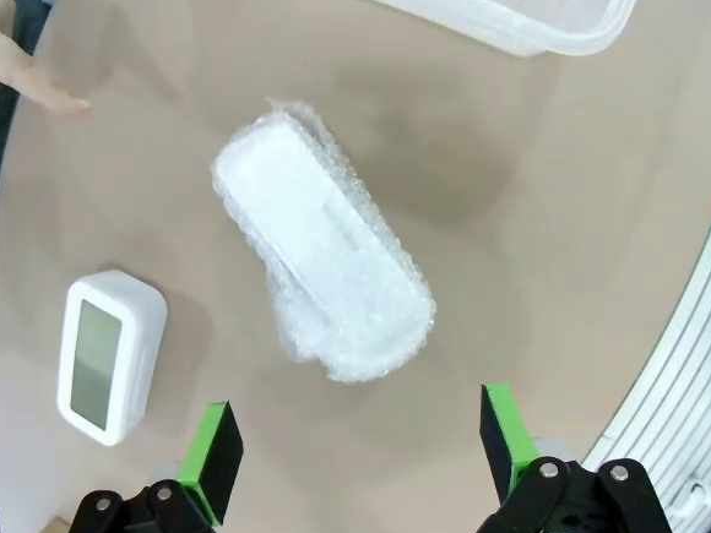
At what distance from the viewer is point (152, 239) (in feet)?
1.06

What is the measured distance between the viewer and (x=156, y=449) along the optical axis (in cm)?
36.3

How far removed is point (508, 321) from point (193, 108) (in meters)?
0.28

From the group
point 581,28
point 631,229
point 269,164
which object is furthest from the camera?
point 631,229

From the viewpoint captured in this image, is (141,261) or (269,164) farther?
(141,261)

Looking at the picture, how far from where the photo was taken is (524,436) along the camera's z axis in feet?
0.35

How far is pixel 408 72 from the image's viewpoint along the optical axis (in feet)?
0.92

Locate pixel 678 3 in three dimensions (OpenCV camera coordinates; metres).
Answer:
(0.259, -0.214, 0.242)

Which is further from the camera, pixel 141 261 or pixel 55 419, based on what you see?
pixel 55 419

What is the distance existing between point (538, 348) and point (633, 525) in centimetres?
25.7

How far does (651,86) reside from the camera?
262 mm

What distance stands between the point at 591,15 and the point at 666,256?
0.627 feet

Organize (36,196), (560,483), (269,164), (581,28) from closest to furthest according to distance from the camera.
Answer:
(560,483) < (269,164) < (581,28) < (36,196)

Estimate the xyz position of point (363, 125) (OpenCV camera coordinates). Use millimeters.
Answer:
(5, -96, 292)

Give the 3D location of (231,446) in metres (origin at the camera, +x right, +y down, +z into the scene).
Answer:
(-0.040, 0.057, 0.130)

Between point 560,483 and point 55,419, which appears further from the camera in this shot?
point 55,419

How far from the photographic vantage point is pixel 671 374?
0.44m

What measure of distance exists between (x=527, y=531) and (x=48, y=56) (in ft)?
1.48

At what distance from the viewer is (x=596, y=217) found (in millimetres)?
288

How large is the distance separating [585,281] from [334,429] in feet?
0.74

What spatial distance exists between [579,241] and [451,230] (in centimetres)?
9.5

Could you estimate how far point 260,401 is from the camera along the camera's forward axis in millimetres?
340

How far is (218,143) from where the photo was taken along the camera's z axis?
11.93 inches
